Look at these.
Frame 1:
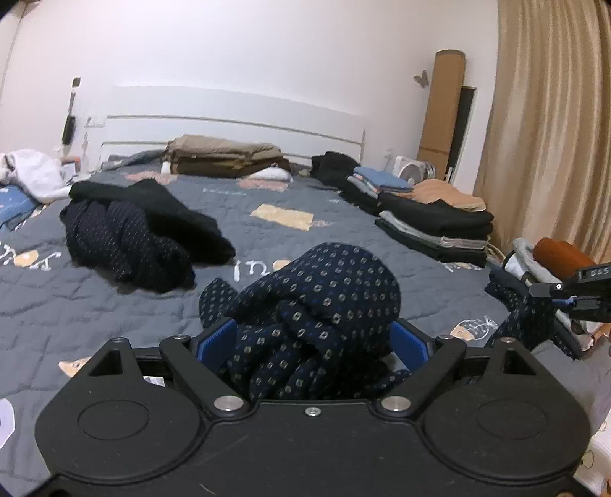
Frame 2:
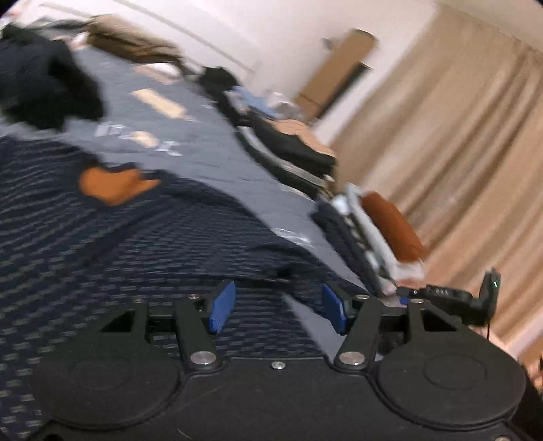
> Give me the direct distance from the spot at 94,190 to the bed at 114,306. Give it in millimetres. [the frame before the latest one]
250 mm.
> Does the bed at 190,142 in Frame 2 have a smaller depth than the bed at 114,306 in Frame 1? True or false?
False.
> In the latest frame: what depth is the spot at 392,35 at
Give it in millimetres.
1563 mm.
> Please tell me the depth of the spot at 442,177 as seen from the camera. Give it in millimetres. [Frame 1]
1811 mm.
